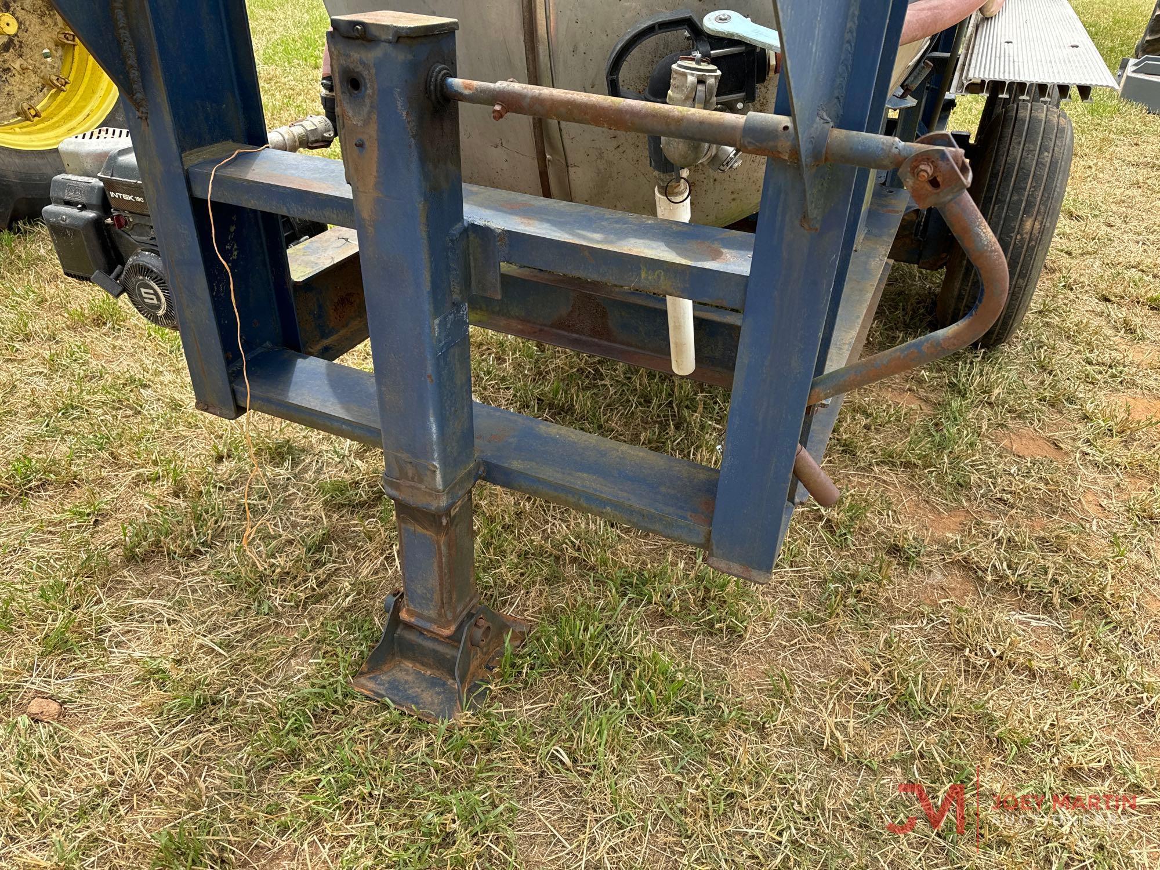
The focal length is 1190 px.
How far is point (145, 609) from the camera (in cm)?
166.7
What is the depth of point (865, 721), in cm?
153.9
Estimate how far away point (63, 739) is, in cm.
147.3
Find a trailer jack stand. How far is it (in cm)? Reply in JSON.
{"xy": [437, 661], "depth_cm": 153.3}
